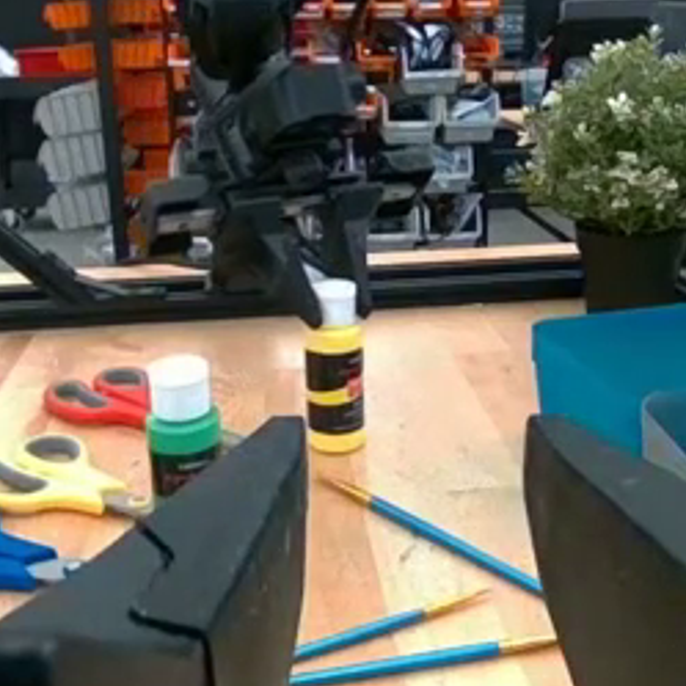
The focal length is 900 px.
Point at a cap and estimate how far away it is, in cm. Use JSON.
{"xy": [177, 373], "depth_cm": 39.4}
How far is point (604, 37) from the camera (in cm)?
237.7
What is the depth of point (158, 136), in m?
2.683
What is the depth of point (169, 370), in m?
0.394
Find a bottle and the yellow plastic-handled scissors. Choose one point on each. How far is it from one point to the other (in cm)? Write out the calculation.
Bottle: at (337, 337), depth ≈ 50.0 cm
Yellow plastic-handled scissors: at (50, 480), depth ≈ 48.8 cm
Gap across the image ≈ 17.5 cm
Depth gap = 50.0 − 48.8 = 1.2 cm
Straight-line distance = √(gap across the image² + depth gap²) = √(17.5² + 1.2²) = 17.5 cm
